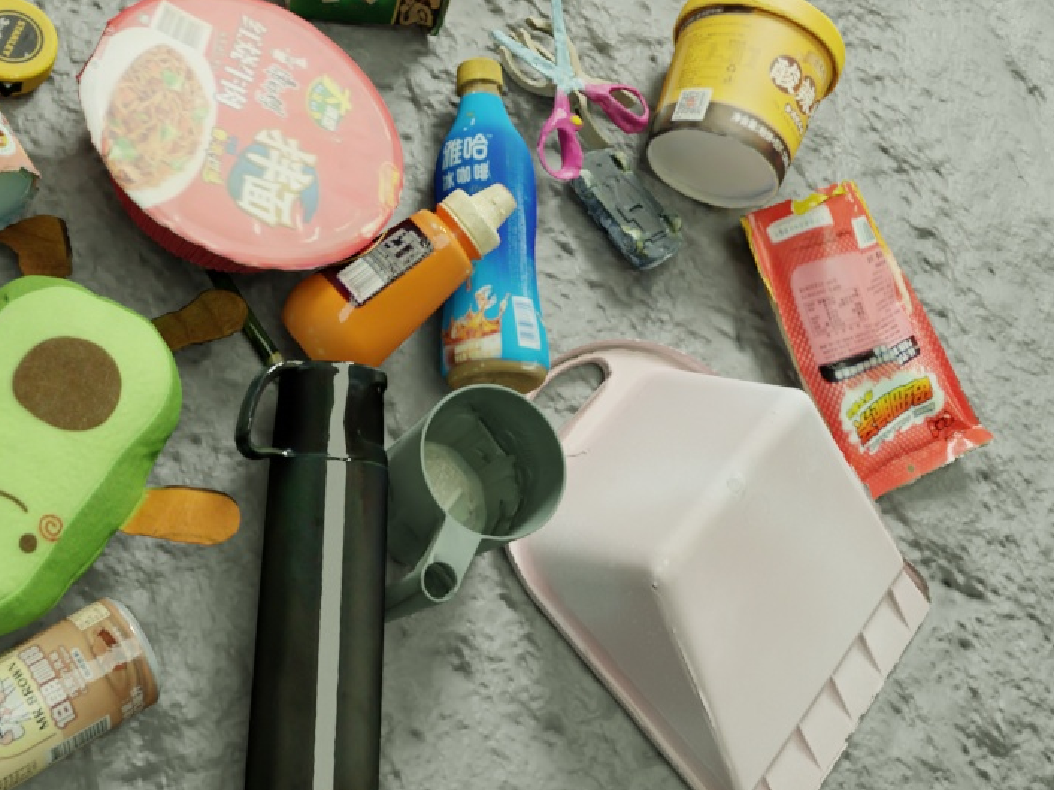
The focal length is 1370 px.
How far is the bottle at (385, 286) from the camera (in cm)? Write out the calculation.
Edge pixels: (290, 336), (516, 201)
Real size: about 15.1 cm
Size in the image = sqrt((516 - 290)^2 + (336 - 201)^2) = 263 px
Depth = focal length * real size / size in the image = 1370 * 15.1 / 263 = 78.7 cm
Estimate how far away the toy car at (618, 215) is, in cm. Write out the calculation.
Edge pixels: (585, 154), (675, 255)
Real size: about 9.0 cm
Size in the image = sqrt((675 - 585)^2 + (255 - 154)^2) = 135 px
Depth = focal length * real size / size in the image = 1370 * 9.0 / 135 = 91.3 cm
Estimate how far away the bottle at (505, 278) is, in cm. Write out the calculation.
Edge pixels: (484, 56), (496, 385)
Real size: about 20.5 cm
Size in the image = sqrt((496 - 484)^2 + (385 - 56)^2) = 329 px
Depth = focal length * real size / size in the image = 1370 * 20.5 / 329 = 85.4 cm
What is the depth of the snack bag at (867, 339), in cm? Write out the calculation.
Edge pixels: (783, 200), (927, 474)
Real size: about 21.0 cm
Size in the image = sqrt((927 - 783)^2 + (474 - 200)^2) = 310 px
Depth = focal length * real size / size in the image = 1370 * 21.0 / 310 = 92.8 cm
